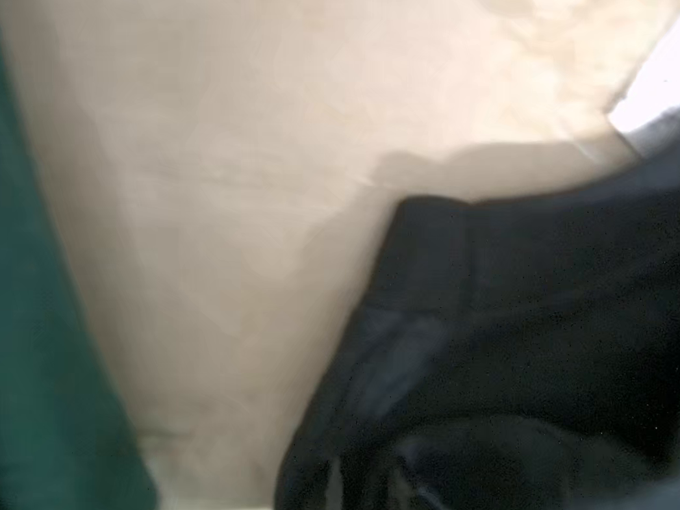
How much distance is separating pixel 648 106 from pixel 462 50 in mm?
47

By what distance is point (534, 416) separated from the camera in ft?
0.319

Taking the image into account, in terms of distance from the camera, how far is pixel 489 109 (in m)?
0.093

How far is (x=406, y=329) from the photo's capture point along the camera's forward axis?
0.094m

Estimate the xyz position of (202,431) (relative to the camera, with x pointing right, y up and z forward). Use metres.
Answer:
(-0.029, -0.035, 0.098)

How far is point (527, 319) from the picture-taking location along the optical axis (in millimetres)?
97

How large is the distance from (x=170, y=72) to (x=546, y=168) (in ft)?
0.271

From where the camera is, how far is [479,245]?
0.093 metres

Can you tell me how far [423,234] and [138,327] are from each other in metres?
0.062

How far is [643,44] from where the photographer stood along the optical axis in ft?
0.308

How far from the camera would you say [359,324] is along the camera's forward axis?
95 millimetres

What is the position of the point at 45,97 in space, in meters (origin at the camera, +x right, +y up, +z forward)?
(-0.056, 0.028, 0.086)

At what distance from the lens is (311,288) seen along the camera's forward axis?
0.314 ft

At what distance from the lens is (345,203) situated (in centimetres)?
9.4

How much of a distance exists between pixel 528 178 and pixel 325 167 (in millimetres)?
46

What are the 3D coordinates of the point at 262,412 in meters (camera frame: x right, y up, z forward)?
(-0.017, -0.032, 0.099)

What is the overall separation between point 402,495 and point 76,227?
0.078 m

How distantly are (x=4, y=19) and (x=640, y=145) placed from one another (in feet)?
0.441
